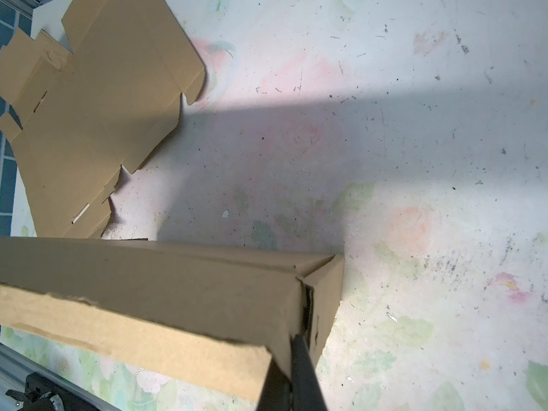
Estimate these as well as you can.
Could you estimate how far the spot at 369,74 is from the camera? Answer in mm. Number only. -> 258
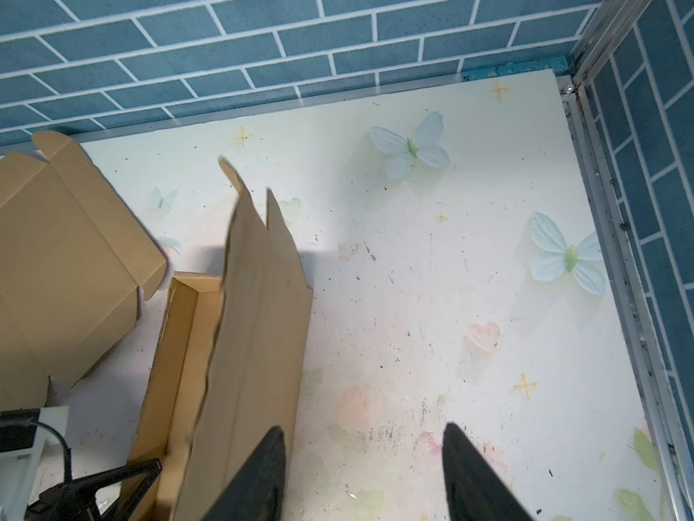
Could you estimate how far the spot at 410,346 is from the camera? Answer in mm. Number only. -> 351
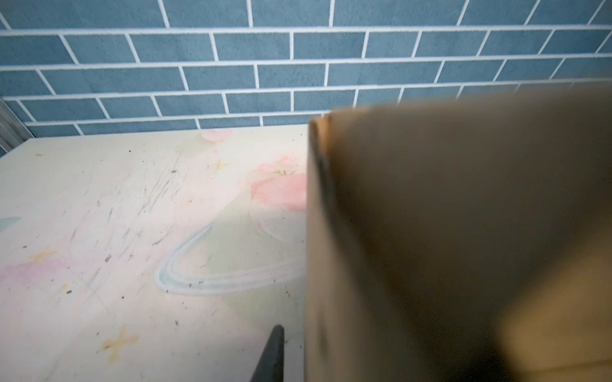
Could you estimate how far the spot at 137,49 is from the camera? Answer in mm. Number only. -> 341
